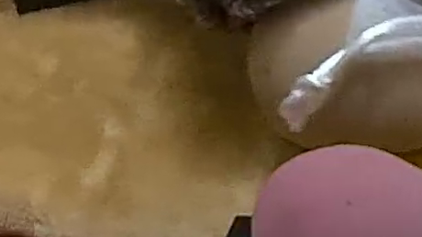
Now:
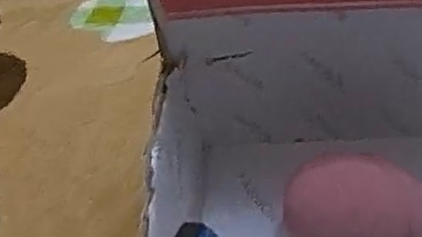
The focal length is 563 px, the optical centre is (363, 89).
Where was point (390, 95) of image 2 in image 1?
out of view
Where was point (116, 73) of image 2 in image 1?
out of view
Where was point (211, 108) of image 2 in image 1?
out of view
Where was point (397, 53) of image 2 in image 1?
out of view
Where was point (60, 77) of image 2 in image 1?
out of view
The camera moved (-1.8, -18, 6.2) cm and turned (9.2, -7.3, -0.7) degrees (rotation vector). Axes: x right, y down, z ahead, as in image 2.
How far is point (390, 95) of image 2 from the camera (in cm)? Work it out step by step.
In image 1: out of view, so can't triangulate
Estimated depth ≈ 19.7 cm
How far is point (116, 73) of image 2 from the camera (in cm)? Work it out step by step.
In image 1: out of view, so can't triangulate
Estimated depth ≈ 25.1 cm
